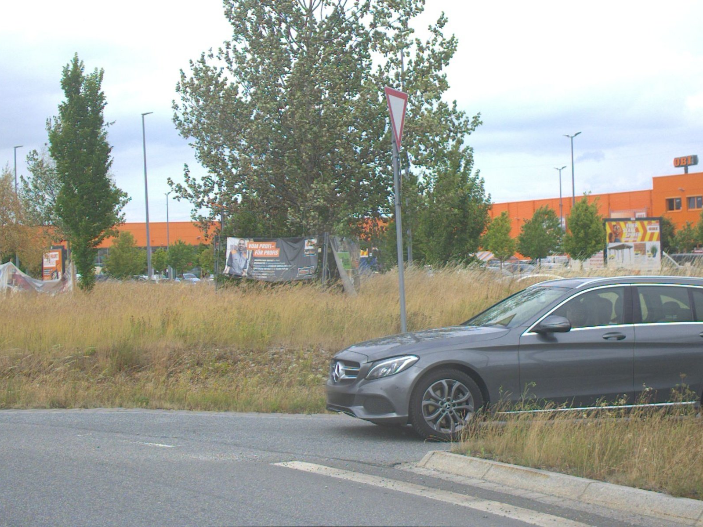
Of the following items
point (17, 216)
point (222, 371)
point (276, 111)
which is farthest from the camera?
point (17, 216)

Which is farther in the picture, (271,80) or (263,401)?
(271,80)

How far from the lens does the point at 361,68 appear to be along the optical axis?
33.5 metres

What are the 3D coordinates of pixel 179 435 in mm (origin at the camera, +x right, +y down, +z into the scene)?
(-1569, 1565, 13760)

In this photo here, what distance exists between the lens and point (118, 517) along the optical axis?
9.08 metres

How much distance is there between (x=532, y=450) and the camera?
1084 cm

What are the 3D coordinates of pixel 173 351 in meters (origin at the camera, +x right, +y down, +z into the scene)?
(-2.46, 1.21, 20.76)

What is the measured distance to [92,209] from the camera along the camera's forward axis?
39899mm

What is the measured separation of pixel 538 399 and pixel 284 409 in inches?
238

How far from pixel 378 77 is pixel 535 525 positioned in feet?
93.9

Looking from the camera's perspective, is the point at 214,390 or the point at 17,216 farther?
the point at 17,216

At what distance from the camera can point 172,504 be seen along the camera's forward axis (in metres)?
9.51

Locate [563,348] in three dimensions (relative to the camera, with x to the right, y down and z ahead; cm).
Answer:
(188, 75, 1338)

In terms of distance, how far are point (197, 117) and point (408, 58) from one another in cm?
515

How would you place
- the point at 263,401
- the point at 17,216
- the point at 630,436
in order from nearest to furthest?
the point at 630,436, the point at 263,401, the point at 17,216

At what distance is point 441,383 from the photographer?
42.8ft

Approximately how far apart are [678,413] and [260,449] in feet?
11.5

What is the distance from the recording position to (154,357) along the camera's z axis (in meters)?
20.8

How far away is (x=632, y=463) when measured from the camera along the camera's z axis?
32.9ft

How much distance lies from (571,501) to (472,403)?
380 centimetres

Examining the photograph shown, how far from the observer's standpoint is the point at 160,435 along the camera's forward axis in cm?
1380

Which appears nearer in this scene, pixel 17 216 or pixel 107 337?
pixel 107 337

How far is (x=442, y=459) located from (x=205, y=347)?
10373mm
